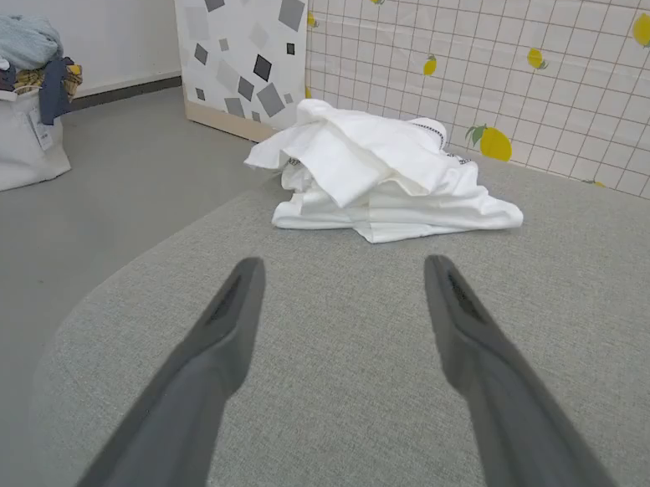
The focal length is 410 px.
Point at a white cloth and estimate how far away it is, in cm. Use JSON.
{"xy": [374, 178], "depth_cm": 32.1}
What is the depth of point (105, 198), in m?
1.10
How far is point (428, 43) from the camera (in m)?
0.98
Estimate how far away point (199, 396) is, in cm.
7.3
